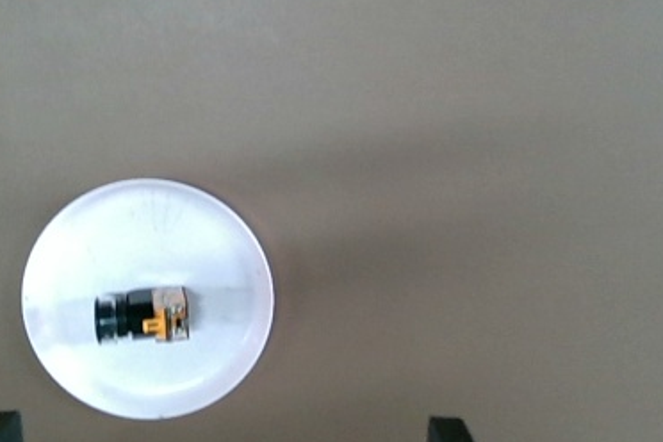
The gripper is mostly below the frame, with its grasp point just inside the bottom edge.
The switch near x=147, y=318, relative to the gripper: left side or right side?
left
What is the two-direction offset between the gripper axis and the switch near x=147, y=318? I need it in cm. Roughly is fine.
8 to the left / 7 down
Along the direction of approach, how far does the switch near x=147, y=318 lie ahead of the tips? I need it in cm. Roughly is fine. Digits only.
32
